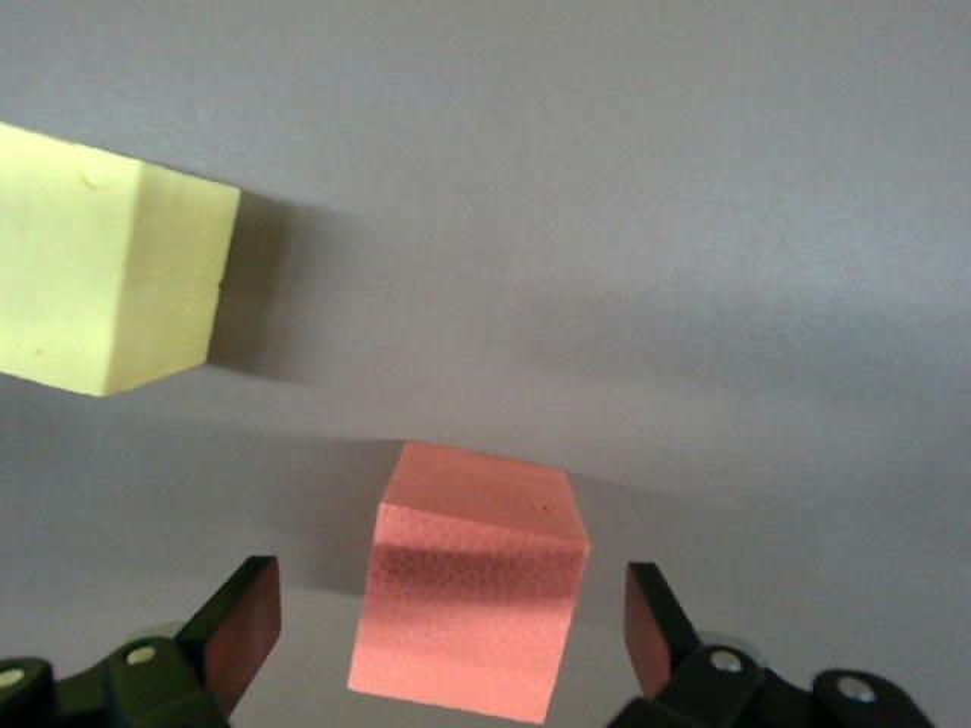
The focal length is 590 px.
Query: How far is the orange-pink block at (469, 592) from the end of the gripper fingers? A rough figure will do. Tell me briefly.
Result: Something like 5 mm.
